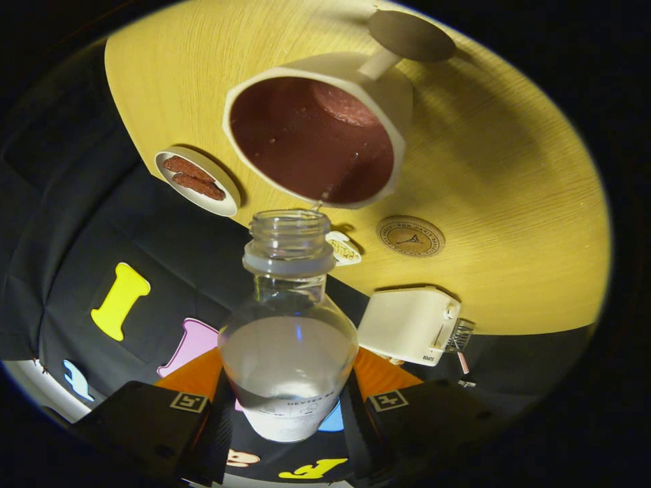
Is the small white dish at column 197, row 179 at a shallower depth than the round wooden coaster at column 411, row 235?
no
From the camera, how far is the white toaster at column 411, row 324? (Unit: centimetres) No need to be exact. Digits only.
35
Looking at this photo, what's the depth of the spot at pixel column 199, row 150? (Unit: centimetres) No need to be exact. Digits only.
29
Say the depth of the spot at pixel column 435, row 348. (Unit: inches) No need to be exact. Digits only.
13
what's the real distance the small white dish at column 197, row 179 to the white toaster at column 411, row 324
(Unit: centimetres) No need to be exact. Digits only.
50
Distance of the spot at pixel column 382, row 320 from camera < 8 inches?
no
